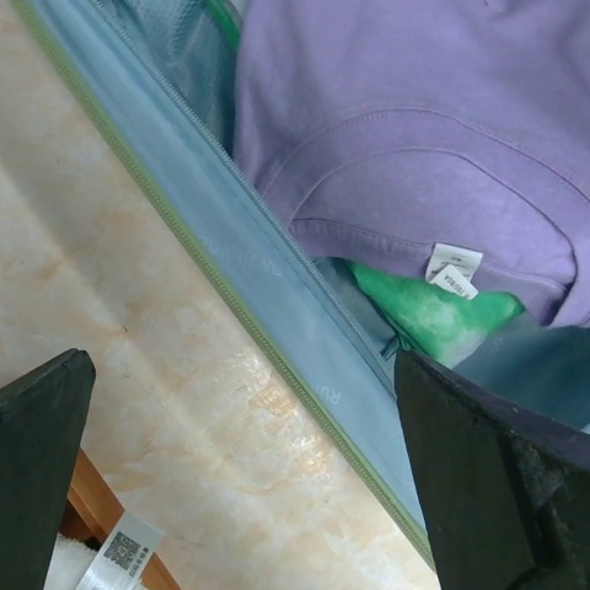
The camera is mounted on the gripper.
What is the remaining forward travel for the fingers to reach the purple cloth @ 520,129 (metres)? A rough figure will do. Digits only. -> 0.16
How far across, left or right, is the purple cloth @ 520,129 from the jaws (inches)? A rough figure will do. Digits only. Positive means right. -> 6
